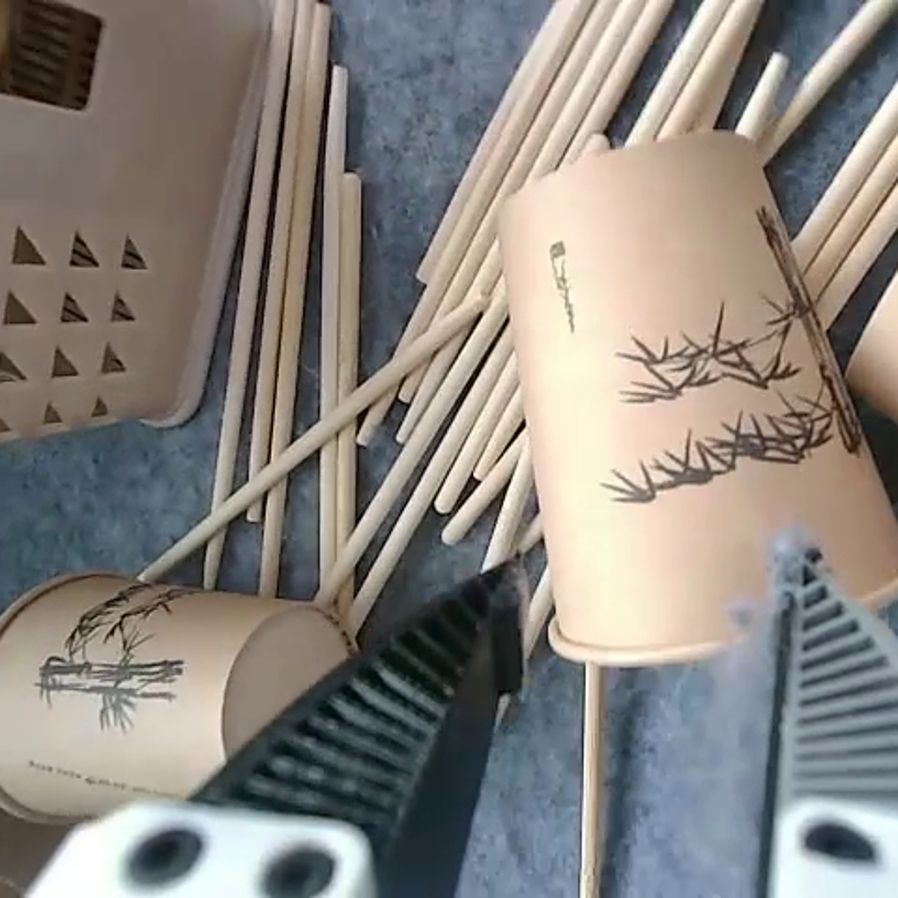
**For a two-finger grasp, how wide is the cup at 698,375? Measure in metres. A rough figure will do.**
In reality, the cup at 698,375 is 0.06 metres wide.

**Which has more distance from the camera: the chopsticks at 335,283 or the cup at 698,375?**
Out of the cup at 698,375 and the chopsticks at 335,283, the one further from the camera is the chopsticks.

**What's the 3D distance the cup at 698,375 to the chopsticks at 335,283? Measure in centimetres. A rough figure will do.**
The real-world distance between the cup at 698,375 and the chopsticks at 335,283 is approximately 13 centimetres.

